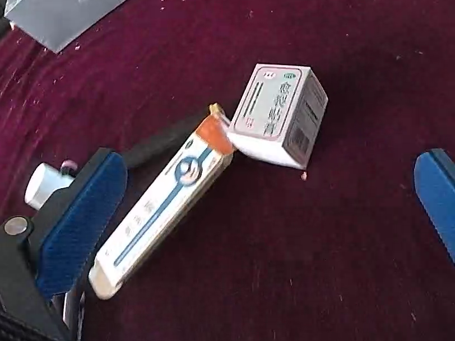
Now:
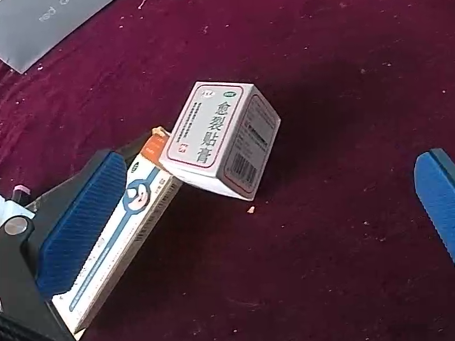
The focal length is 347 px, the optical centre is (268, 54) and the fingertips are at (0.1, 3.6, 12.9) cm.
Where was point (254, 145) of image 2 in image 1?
[309, 120]
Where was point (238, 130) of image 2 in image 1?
[299, 106]
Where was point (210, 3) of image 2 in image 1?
out of view
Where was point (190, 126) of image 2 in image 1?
[255, 103]
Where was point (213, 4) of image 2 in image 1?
out of view
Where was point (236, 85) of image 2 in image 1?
[295, 68]
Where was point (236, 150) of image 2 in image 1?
[297, 123]
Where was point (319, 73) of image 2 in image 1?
[359, 59]
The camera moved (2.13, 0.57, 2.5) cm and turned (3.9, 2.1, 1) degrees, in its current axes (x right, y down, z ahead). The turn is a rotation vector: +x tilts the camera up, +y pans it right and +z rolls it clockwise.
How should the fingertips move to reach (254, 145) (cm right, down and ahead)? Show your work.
Same point in image 1: (309, 120)
Lens distortion: small
With the camera's turn undone = (309, 120) rotated by (-3.9, -2.1, -1) degrees = (298, 144)
Shift in x = 298 − 254 = 44 px
Pixels from centre = 298 − 268 = 30 px
Depth = (focal length × move right − pixels from centre × move ahead) / shift = (347 × 2.13 − 30 × 2.5) / 44 = (739.11 − 75) / 44 = 664.11 / 44 = 15.1 cm
Right of the camera = (x − centre x) × depth / focal length = (254 − 268) × 15.1 / 347 = -0.6 cm
Down from the camera = (y − centre y) × depth / focal length = (145 − 54) × 15.1 / 347 = 4.0 cm
Offset = (right, down, depth) − fingertips = (-0.6, 4.0, 15.1) − (0.1, 3.6, 12.9) = (-0.7, 0.4, 2.2) cm
Between the fingers? no
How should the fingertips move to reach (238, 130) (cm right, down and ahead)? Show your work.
Same point in image 1: (299, 106)
Lens distortion: small
With the camera's turn undone = (299, 106) rotated by (-3.9, -2.1, -1) degrees = (288, 130)
Shift in x = 288 − 238 = 50 px
Pixels from centre = 288 − 268 = 20 px
Depth = (focal length × move right − pixels from centre × move ahead) / shift = (347 × 2.13 − 20 × 2.5) / 50 = (739.11 − 50) / 50 = 689.11 / 50 = 13.8 cm
Right of the camera = (x − centre x) × depth / focal length = (238 − 268) × 13.8 / 347 = -1.2 cm
Down from the camera = (y − centre y) × depth / focal length = (130 − 54) × 13.8 / 347 = 3.0 cm
Offset = (right, down, depth) − fingertips = (-1.2, 3.0, 13.8) − (0.1, 3.6, 12.9) = (-1.3, -0.6, 0.9) cm
Between the fingers? maybe
